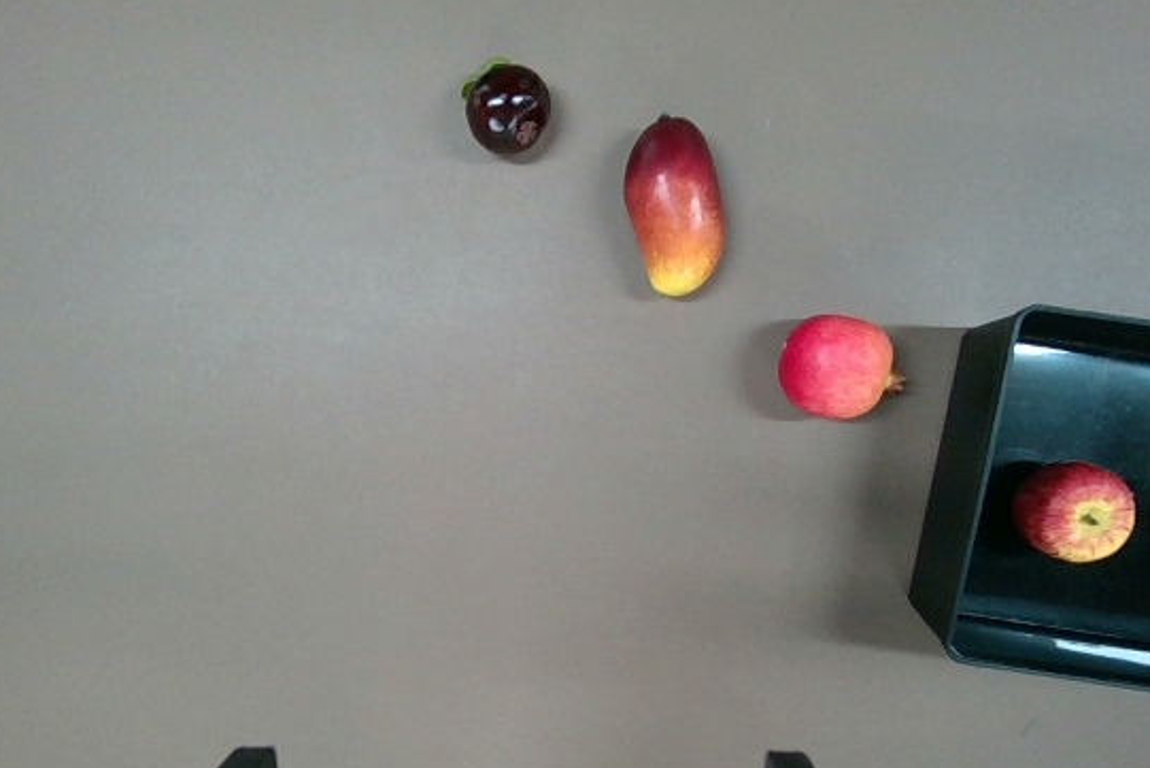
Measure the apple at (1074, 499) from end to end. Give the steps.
Real span ≈ 7.1 cm
Edge pixels: (1074, 462), (1074, 562)
Span in the image = 562 - 462 = 100 px
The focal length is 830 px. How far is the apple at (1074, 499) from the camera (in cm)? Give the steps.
Distance = focal length × real span / span in the image = 830 × 7.1 / 100 = 58.9 cm
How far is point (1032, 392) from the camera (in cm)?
62.8
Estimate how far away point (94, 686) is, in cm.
70.2
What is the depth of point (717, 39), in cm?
60.3
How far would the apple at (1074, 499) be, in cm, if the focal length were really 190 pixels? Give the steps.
Distance = focal length × real span / span in the image = 190 × 7.1 / 100 = 13.5 cm
